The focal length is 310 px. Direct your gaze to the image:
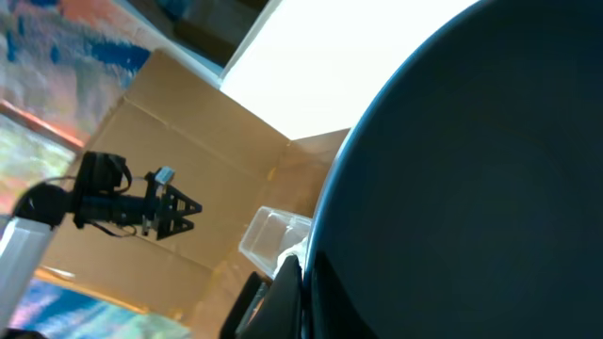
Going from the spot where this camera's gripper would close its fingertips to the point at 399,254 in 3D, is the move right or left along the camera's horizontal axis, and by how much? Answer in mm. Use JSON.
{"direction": "right", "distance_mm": 41}

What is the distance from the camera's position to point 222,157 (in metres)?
1.177

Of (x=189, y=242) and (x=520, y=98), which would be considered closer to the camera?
(x=520, y=98)

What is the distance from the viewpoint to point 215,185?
3.816ft

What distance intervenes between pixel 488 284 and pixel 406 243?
0.050 m

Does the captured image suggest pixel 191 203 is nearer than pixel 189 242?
Yes

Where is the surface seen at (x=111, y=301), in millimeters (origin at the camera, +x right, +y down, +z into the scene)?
(-625, 448, 1013)

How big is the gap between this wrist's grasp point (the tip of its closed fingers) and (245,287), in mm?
770

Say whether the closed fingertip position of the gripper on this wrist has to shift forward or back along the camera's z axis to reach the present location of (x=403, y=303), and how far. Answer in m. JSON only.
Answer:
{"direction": "forward", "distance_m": 0.030}

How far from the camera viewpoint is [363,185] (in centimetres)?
11.4

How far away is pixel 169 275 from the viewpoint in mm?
1092

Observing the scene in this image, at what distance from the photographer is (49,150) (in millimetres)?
932

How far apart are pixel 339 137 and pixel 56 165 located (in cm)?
88.2

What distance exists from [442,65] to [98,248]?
1178mm

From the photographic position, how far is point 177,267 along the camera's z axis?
1.104 metres

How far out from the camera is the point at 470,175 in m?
0.132

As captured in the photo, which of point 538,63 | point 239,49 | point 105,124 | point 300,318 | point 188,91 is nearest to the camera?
point 300,318

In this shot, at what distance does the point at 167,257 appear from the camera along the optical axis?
1090 millimetres

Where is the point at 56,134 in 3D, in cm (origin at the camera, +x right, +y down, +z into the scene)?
(-75.1, -10.5, 93.7)

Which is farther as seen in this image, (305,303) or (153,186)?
(153,186)

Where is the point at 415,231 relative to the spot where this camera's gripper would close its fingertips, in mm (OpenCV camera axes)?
(48, -9, 31)

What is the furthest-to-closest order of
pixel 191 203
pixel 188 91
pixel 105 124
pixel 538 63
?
1. pixel 188 91
2. pixel 105 124
3. pixel 191 203
4. pixel 538 63

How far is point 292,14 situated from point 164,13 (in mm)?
565

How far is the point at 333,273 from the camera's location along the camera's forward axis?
0.258ft

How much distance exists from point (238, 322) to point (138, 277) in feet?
1.581

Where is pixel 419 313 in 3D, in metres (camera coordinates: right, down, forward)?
(0.051, 0.061, 0.127)

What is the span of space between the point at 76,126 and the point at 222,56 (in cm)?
51.4
